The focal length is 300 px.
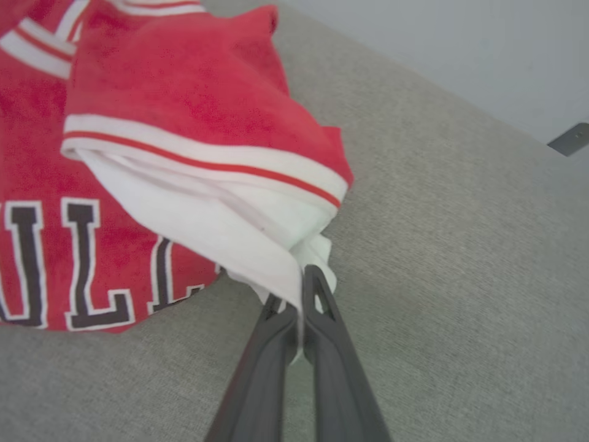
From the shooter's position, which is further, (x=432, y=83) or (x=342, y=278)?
(x=432, y=83)

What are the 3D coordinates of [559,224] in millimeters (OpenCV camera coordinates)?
(206, 3, 231)

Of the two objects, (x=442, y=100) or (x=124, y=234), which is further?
(x=442, y=100)

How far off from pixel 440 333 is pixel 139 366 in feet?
0.558

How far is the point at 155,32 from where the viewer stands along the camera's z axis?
0.462 ft

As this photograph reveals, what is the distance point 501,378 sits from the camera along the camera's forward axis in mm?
182

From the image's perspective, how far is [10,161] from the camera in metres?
0.121

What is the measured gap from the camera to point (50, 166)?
0.123 m

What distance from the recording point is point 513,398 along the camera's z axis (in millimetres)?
180

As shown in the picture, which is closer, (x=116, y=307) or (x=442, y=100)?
(x=116, y=307)

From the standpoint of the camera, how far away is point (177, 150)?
124 mm

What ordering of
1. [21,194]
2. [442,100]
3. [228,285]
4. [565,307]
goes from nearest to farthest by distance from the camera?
[21,194] < [228,285] < [565,307] < [442,100]

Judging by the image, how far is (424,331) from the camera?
0.596 ft

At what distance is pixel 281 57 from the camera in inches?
9.42

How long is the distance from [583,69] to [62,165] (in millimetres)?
508

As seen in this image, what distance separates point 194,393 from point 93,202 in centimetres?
10.5

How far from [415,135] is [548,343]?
6.67 inches

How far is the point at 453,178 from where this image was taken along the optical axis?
0.225 meters

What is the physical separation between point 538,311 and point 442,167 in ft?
0.386

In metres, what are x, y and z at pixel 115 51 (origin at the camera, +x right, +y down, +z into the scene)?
(-0.082, -0.077, 0.136)

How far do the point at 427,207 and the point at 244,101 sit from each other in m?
0.143

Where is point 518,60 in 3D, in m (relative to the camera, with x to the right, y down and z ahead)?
(0.274, -0.197, 0.361)

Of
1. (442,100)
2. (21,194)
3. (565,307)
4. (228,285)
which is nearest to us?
(21,194)
